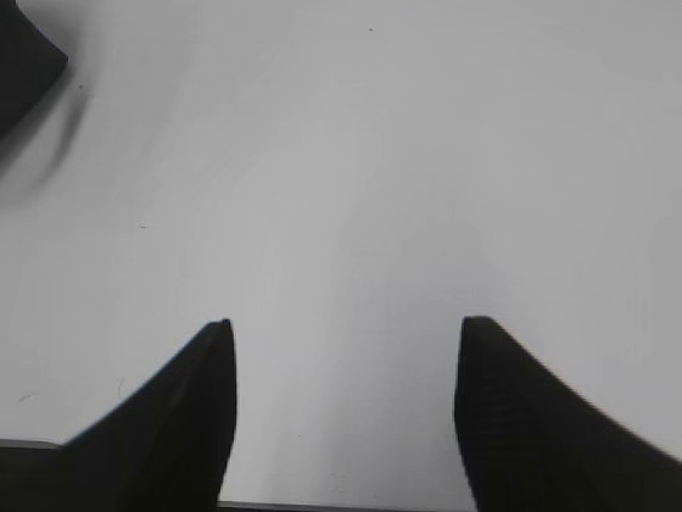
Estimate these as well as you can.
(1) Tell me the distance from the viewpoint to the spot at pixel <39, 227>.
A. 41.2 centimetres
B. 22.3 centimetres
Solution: A. 41.2 centimetres
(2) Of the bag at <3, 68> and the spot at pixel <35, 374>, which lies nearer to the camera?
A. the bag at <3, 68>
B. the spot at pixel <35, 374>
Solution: B. the spot at pixel <35, 374>
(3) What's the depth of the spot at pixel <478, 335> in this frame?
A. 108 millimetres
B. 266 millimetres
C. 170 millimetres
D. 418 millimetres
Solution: A. 108 millimetres
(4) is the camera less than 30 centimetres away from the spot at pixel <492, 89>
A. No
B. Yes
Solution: A. No
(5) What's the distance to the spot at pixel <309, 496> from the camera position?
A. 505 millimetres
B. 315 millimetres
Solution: B. 315 millimetres
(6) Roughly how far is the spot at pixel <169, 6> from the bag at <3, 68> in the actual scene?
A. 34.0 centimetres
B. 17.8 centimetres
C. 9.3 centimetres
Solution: B. 17.8 centimetres
